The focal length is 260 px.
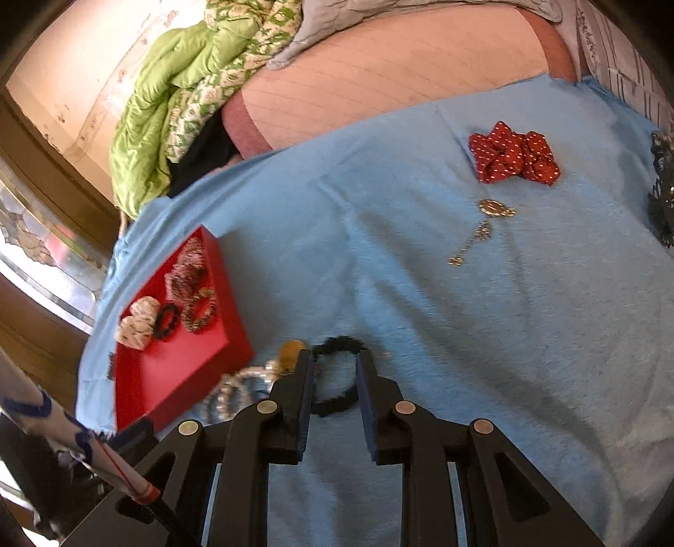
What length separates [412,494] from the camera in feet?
0.145

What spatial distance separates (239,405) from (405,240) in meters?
0.203

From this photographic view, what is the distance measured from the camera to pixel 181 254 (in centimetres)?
32.6

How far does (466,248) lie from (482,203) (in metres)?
0.053

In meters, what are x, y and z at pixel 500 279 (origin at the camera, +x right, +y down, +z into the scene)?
(0.119, -0.008, 0.156)

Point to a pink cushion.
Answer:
(400, 67)

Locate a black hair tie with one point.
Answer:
[337,375]

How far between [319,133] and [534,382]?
1.692 feet

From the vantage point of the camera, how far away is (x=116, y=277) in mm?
527

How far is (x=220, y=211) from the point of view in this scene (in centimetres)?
42.3

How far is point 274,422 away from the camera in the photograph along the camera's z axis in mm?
73

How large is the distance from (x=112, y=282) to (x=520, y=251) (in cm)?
85.7

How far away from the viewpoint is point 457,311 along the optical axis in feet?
0.529

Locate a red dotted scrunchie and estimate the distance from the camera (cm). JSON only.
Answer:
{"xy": [514, 158], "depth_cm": 16.2}

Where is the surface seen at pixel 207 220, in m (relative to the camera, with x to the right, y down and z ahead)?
(-0.232, -0.129, 0.427)

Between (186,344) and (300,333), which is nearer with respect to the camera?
(300,333)

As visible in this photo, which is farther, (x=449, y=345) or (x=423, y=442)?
(x=449, y=345)

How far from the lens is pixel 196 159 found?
1.780ft

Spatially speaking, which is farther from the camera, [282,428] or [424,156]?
[424,156]

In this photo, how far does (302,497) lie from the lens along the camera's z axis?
134 mm
